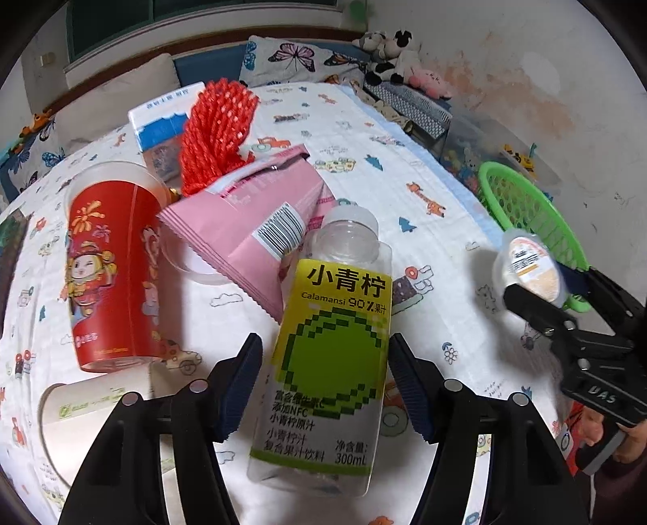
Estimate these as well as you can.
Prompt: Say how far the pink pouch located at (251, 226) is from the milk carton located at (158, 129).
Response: 112 mm

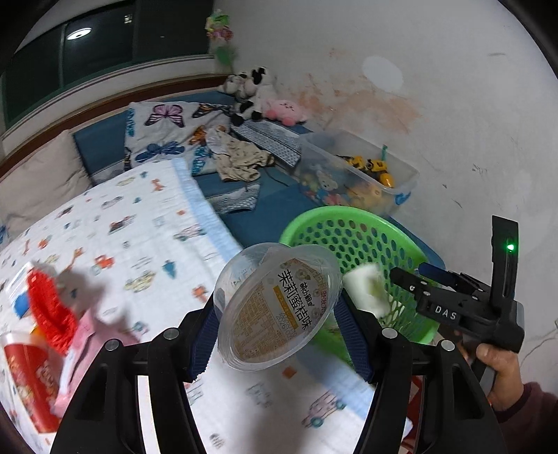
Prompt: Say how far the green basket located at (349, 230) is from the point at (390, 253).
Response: 94 mm

